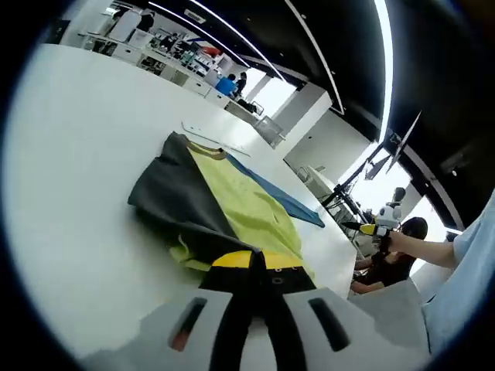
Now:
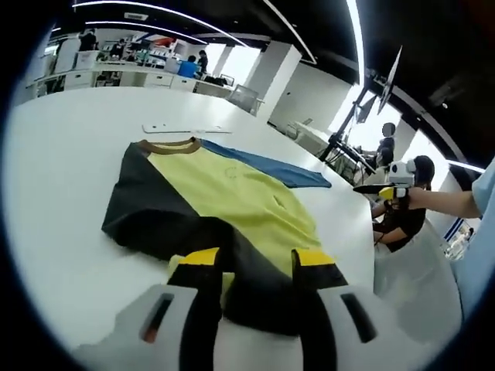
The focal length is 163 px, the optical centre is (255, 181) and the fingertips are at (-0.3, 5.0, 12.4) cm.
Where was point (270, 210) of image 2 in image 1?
[267, 220]
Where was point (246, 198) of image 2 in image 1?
[251, 207]
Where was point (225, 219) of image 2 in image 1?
[231, 216]
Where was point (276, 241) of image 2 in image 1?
[267, 244]
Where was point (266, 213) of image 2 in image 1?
[263, 221]
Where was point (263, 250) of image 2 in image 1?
[255, 246]
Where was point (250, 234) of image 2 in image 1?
[248, 233]
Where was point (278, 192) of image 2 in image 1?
[278, 213]
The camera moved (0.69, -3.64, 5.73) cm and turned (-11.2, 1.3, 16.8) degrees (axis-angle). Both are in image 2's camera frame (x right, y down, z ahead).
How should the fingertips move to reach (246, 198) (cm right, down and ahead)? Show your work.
Match in image 1: (251, 207)
Lens distortion: small
With the camera's turn undone = (251, 207) rotated by (11.2, -1.3, -16.8) degrees = (250, 176)
Disparity in y = 176 - 198 = -22 px
Pixels from centre = 176 - 181 = -5 px
Depth = (focal length * move down - pixels from centre * move ahead) / disparity = (163 * (-3.64) - (-5) * 5.73) / (-22) = (-593.32 - (-28.65)) / (-22) = -564.67 / (-22) = 25.7 cm
Right of the camera = (x - centre x) * depth / focal length = (246 - 255) * 25.7 / 163 = -1.4 cm
Down from the camera = (y - centre y) * depth / focal length = (198 - 181) * 25.7 / 163 = 2.7 cm
Offset = (right, down, depth) - fingertips = (-1.4, 2.7, 25.7) - (-0.3, 5.0, 12.4) = (-1.1, -2.3, 13.3) cm
Is that point where the fingertips would close? no
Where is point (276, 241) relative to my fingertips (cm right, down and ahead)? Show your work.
Match in image 1: (267, 244)
Lens distortion: small
With the camera's turn undone = (267, 244) rotated by (11.2, -1.3, -16.8) degrees = (275, 205)
Disparity in y = 205 - 241 = -36 px
Pixels from centre = 205 - 181 = 24 px
Depth = (focal length * move down - pixels from centre * move ahead) / disparity = (163 * (-3.64) - 24 * 5.73) / (-36) = (-593.32 - 137.52) / (-36) = -730.84 / (-36) = 20.3 cm
Right of the camera ~ 2.8 cm
Down from the camera ~ 8.0 cm
Offset = (right, down, depth) - fingertips = (2.8, 8.0, 20.3) - (-0.3, 5.0, 12.4) = (3.1, 3.0, 7.9) cm
Is that point where the fingertips would close? no
